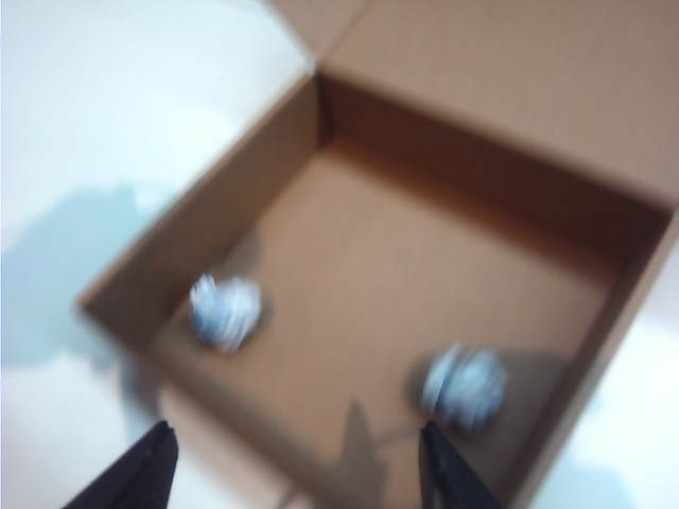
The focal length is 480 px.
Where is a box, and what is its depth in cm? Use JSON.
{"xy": [465, 180], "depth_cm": 27.7}
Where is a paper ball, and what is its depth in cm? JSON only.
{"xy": [225, 308], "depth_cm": 25.5}
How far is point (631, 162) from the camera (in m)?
0.214
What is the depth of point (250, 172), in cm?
27.7
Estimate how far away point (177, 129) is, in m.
0.356
